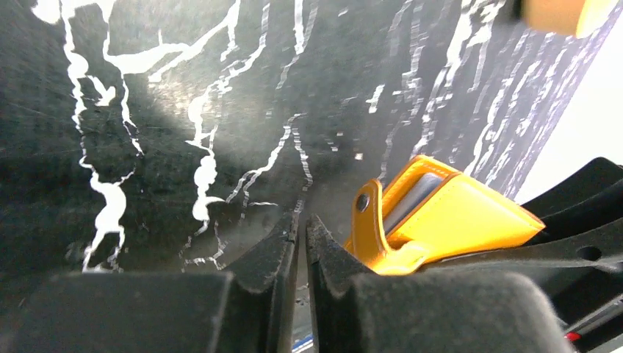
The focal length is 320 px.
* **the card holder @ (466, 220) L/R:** right
